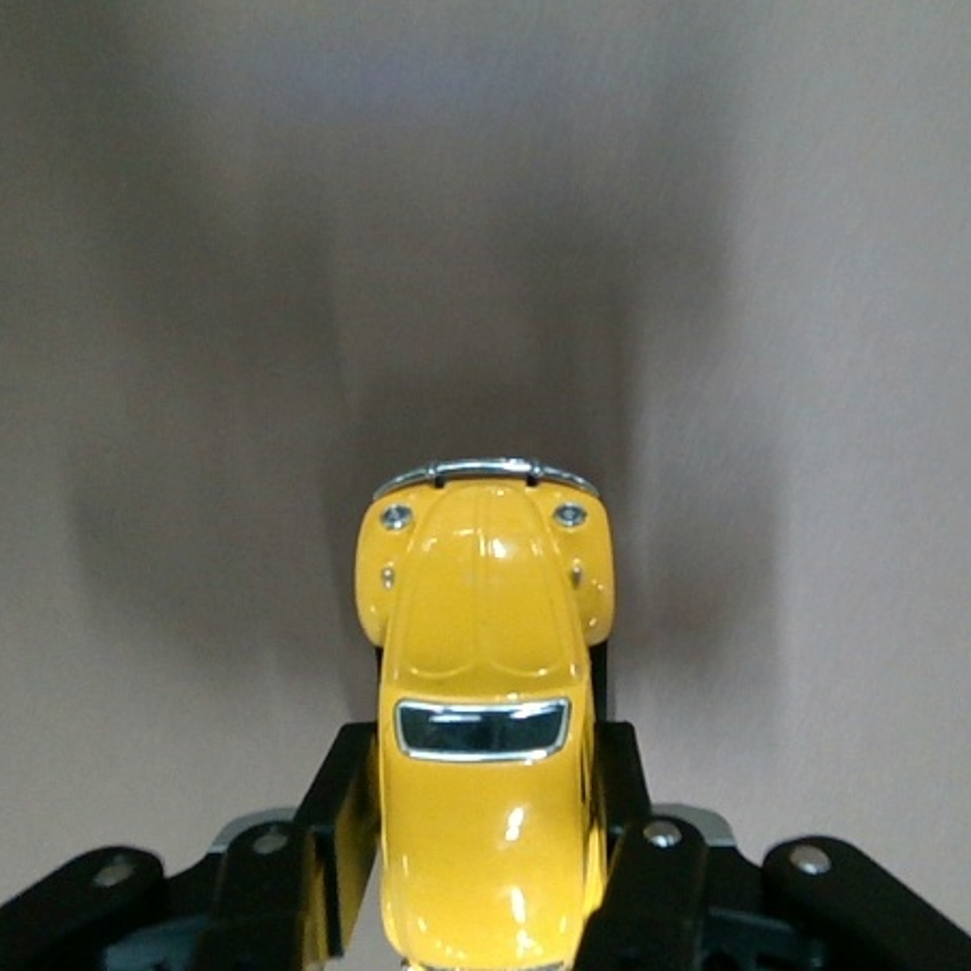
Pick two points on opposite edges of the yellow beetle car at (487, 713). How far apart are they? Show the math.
Actual size ≈ 3.3 cm
Edges: (380, 713), (594, 713)
Apparent size = 594 − 380 = 214 px
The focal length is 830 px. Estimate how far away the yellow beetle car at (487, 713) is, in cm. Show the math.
Distance = focal length × actual size ÷ apparent size = 830 × 3.3 ÷ 214 = 12.8 cm
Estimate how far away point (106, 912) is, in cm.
10.0
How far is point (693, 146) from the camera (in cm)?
14.5
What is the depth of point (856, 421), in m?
0.153
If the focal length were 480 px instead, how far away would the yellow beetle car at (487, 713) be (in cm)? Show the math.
Distance = focal length × actual size ÷ apparent size = 480 × 3.3 ÷ 214 = 7.4 cm
